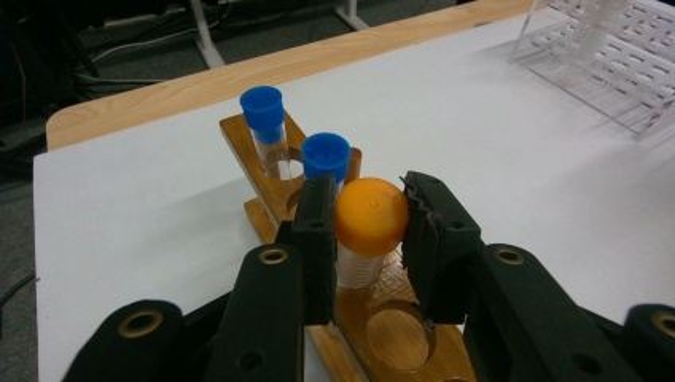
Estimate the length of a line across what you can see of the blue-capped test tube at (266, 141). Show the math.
Physical size ≈ 4.0 cm
Edge pixels: (259, 86), (272, 177)
Size in pixels = √((272 - 259)² + (177 - 86)²) = 92 px
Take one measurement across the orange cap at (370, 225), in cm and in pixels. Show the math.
Physical size ≈ 2.0 cm
Edge pixels: (370, 179), (370, 255)
Size in pixels = 255 - 179 = 76 px
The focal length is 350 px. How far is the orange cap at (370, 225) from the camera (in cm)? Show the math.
Depth = focal length · physical size / size in pixels = 350 · 2.0 / 76 = 9.2 cm
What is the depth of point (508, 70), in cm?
38.0
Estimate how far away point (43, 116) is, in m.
1.25
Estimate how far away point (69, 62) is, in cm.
123.4
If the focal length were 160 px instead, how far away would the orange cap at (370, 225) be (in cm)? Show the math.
Depth = focal length · physical size / size in pixels = 160 · 2.0 / 76 = 4.2 cm
